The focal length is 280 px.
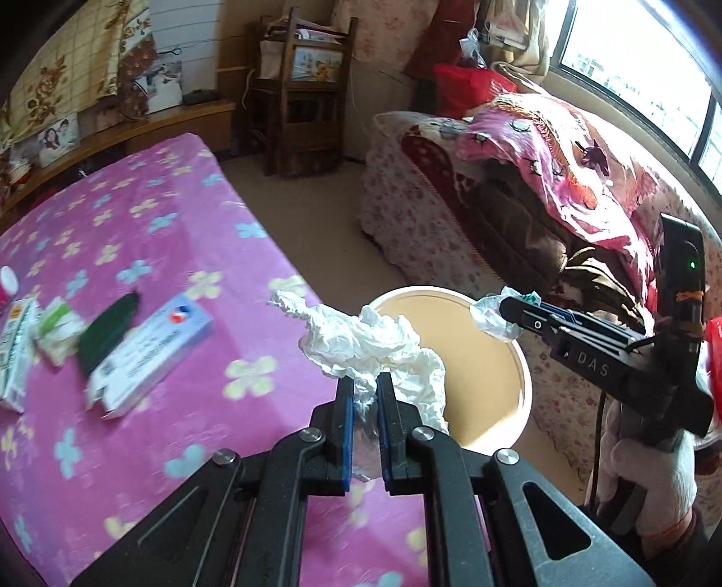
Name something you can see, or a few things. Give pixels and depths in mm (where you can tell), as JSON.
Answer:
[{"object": "big white crumpled tissue", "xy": [375, 348], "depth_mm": 124}, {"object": "dark green packet", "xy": [108, 332]}, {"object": "table", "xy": [149, 235], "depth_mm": 257}, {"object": "small tissue pack", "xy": [57, 330]}, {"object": "milk carton", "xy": [14, 357]}]

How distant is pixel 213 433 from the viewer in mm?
156

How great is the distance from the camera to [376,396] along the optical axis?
11.4 cm

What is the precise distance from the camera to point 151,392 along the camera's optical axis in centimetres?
15.9

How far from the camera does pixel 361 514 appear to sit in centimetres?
14.4

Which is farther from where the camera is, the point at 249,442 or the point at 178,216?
the point at 178,216

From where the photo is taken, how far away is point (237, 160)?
1328mm

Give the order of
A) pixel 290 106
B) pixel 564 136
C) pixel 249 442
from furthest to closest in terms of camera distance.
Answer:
pixel 290 106
pixel 564 136
pixel 249 442

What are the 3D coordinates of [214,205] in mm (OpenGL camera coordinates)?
(-192, 139, -311)

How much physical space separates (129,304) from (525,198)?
67.6cm

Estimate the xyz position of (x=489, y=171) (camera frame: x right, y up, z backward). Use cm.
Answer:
(27.2, 29.1, -48.6)

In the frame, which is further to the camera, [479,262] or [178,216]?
[479,262]

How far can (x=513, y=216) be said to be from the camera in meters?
0.489

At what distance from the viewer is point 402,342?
12.7cm

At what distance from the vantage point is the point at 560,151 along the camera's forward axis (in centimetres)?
44.9

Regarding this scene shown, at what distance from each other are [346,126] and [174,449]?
5.224ft

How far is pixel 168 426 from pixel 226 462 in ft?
0.452

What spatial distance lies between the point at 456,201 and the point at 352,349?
0.596 metres
